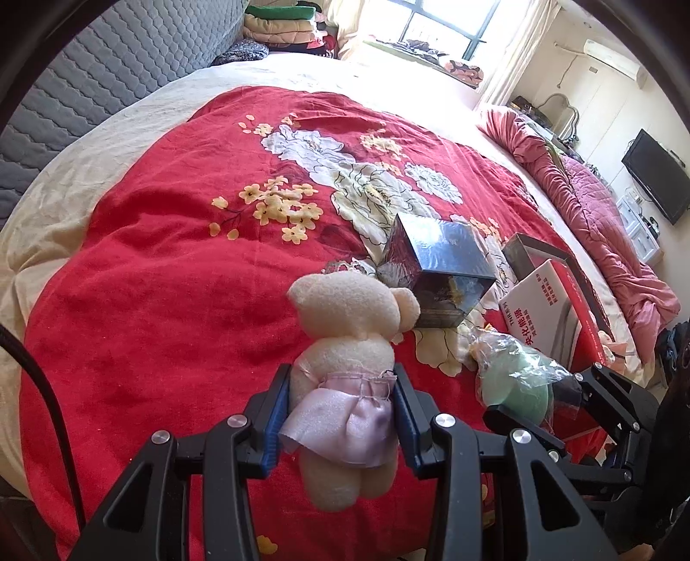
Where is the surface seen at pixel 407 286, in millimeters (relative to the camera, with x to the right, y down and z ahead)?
(50, -12, 198)

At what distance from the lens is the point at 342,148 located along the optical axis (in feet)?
1.245

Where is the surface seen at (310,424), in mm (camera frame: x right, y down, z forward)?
(-11, 40, 80)

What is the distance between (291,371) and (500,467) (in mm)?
89

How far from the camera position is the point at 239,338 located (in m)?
0.175

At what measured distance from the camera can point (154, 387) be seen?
0.131 metres

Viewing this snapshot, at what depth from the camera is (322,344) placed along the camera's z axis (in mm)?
106

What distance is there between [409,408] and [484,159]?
0.717 m

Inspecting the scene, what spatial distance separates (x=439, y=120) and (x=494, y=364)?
93.5cm

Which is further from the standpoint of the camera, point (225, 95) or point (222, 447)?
point (225, 95)

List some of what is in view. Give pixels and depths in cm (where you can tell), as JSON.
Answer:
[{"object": "pink quilt", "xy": [604, 225]}, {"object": "red floral bedspread", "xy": [173, 259], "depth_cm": 17.9}, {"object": "cream teddy bear", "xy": [345, 341], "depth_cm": 10.5}]

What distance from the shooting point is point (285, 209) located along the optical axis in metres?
0.254

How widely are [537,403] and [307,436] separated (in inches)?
4.70

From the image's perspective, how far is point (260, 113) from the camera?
0.369 metres

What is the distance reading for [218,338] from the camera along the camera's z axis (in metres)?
0.169

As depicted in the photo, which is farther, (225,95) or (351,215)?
(225,95)

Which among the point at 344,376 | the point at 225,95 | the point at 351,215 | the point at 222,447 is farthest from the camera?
the point at 225,95

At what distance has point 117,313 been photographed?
139 millimetres
